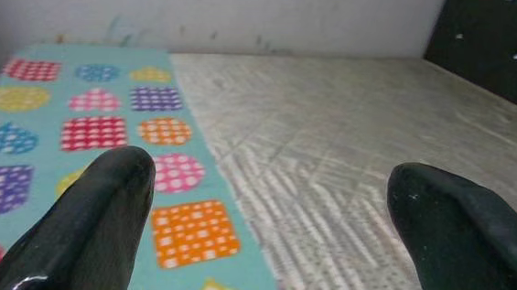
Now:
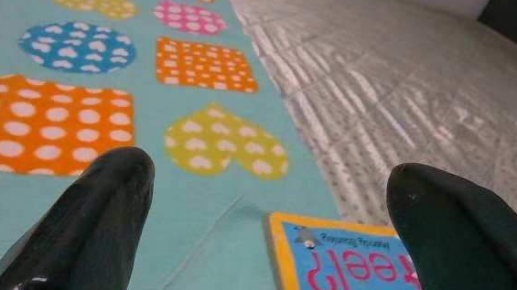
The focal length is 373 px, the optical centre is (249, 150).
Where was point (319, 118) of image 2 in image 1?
[294, 260]
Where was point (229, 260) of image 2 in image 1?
out of view
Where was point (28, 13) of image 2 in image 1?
hidden
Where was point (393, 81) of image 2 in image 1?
[352, 184]
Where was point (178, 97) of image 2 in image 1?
[179, 282]
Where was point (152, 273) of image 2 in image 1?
out of view
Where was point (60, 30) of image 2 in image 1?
hidden
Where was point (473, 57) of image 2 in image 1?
[422, 114]
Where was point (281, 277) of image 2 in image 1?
out of view
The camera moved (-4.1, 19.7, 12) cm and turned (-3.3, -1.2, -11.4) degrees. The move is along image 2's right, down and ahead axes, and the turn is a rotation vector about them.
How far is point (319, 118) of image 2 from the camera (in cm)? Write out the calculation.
Match in image 1: (294, 260)
Lens distortion: small
With the camera's turn undone = (294, 260) rotated by (3.3, 1.2, 11.4) degrees = (281, 245)
Parallax in y = 245 − 118 = 127 px
Pixels from centre = 245 − 150 = 95 px
Depth = (focal length × move down − pixels from centre × move ahead) / parallax = (373 × 19.7 − 95 × 12) / 127 = (7348.1 − 1140) / 127 = 6208.1 / 127 = 48.9 cm
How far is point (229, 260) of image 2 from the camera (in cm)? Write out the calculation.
Match in image 1: out of view, so can't triangulate
Depth by eye ≈ 26.2 cm
